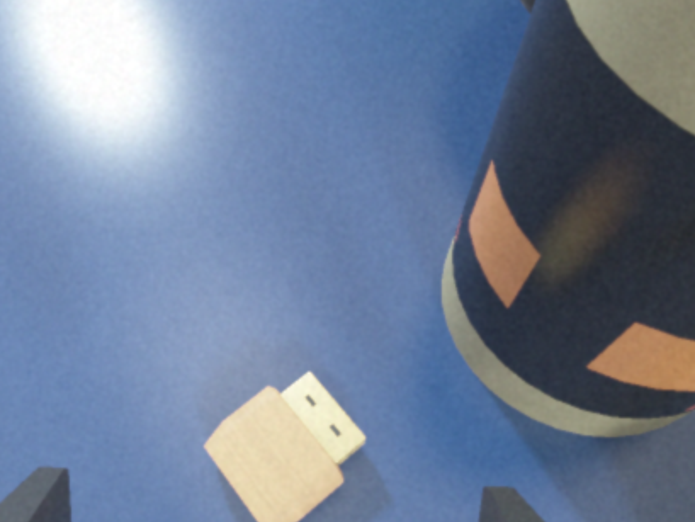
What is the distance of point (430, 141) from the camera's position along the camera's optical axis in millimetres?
177

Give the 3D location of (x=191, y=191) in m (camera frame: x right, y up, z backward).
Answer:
(-0.042, 0.019, -0.167)

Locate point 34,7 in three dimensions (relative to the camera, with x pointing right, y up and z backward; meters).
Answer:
(-0.102, 0.082, -0.199)

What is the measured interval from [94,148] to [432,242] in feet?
0.316

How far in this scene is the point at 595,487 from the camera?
136mm

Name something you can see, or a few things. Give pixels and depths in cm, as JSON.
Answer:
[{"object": "bottle", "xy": [649, 194], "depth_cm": 7.6}, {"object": "plug", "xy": [286, 451], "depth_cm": 12.6}]

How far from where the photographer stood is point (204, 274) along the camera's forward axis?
0.511 ft

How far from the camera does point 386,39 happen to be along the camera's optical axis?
0.639 ft

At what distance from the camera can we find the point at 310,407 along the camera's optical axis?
13.3cm

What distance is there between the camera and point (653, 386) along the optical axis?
4.36 inches

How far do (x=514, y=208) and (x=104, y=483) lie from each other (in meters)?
0.100

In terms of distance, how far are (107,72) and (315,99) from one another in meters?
0.064

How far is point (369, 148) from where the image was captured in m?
0.175

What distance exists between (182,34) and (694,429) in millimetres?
171

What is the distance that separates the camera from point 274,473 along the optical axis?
0.407ft
